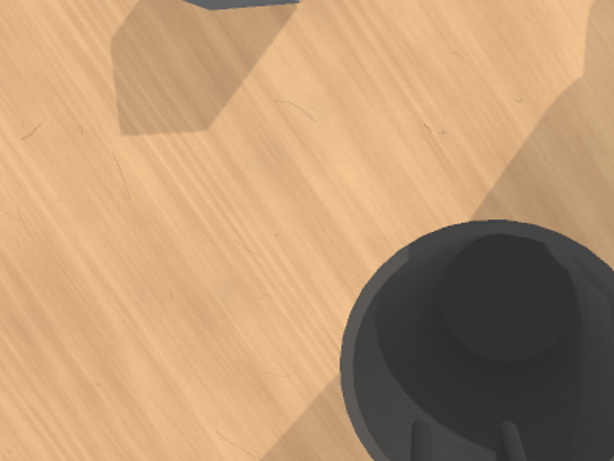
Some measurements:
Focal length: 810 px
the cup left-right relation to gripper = right
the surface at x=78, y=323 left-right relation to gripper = left
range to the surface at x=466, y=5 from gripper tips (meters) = 0.151
